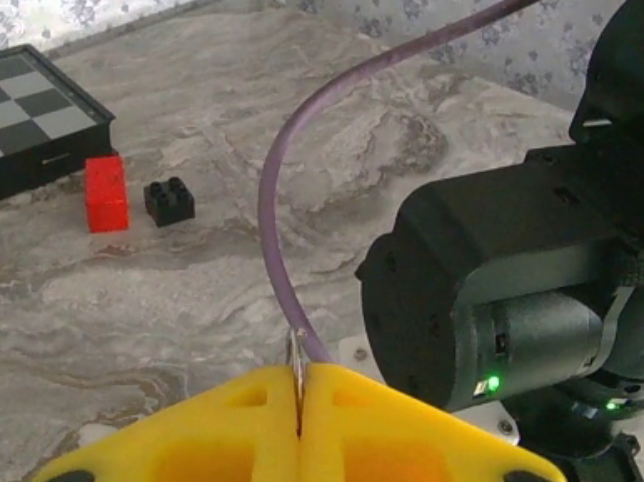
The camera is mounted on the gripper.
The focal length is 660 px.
Operator: For the small red block seen at x=105, y=179 to switch to the other side of the gripper, must it move right or left in the camera's view?
Robot: right
Operator: If you had to point to where the small red block seen at x=105, y=179 isn't, would you point right or left of centre?
Robot: right
Operator: Hooking the small black cube seen at x=169, y=200 and towing it leftward across the picture would take it which way, away from the centre or toward the centre?
Robot: away from the centre
